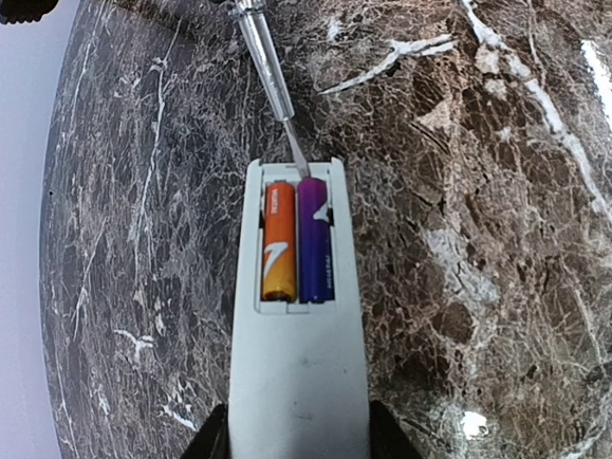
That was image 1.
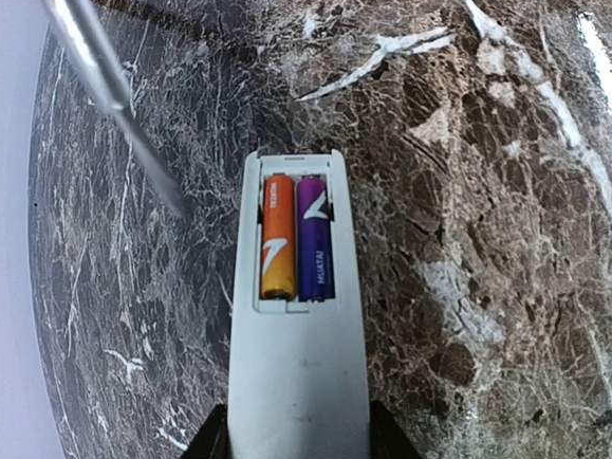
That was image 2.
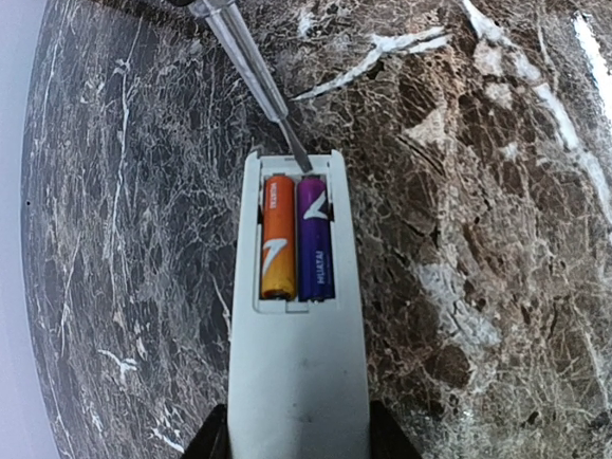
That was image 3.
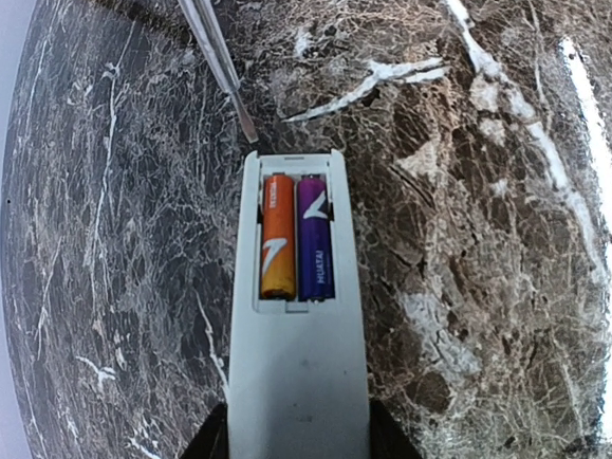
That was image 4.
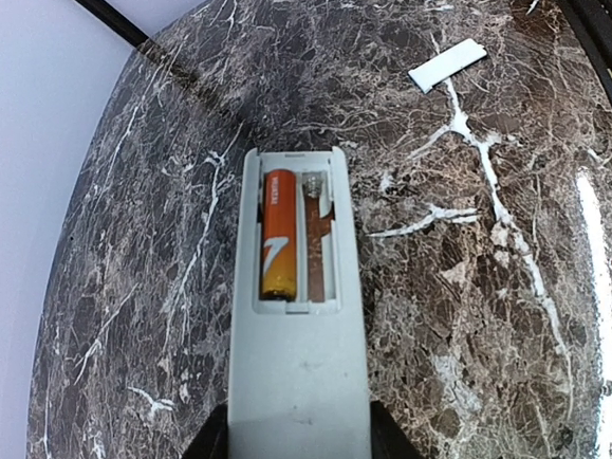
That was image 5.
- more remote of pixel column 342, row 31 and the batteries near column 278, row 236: pixel column 342, row 31
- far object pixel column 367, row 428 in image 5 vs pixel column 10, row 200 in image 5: pixel column 10, row 200 in image 5
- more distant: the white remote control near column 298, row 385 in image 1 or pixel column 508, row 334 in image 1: pixel column 508, row 334 in image 1
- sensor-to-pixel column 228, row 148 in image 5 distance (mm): 340
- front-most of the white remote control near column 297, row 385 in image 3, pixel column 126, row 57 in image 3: white remote control near column 297, row 385 in image 3
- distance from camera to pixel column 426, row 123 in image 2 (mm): 123
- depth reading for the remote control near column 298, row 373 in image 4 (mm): 85
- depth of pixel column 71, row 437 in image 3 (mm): 351
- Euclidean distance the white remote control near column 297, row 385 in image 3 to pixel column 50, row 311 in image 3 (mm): 408
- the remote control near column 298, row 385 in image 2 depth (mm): 83
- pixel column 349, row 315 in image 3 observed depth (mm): 94
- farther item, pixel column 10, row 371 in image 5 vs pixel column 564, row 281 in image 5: pixel column 10, row 371 in image 5
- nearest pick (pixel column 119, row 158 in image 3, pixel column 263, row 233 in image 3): pixel column 263, row 233 in image 3
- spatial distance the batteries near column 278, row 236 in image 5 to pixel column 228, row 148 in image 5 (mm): 256
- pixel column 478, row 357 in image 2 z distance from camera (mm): 112
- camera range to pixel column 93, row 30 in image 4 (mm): 273
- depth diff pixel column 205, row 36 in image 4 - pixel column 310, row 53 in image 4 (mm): -62
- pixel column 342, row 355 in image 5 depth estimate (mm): 88
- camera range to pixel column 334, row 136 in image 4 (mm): 143
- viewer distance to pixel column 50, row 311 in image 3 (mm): 351
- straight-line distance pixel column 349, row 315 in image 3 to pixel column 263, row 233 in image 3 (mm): 36
